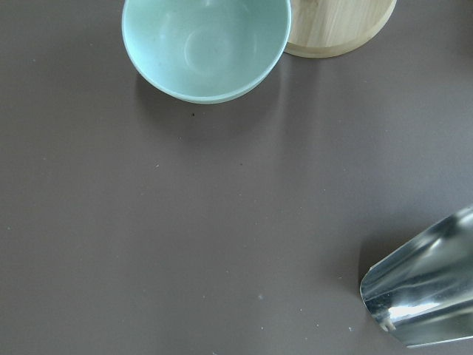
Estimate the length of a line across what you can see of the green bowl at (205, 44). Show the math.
Real size ≈ 12.3 cm
Edge pixels: (126, 52), (283, 52)
Size in the image = 283 - 126 = 157 px
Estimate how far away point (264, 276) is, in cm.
30.2
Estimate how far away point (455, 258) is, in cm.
26.3
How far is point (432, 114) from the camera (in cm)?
30.5
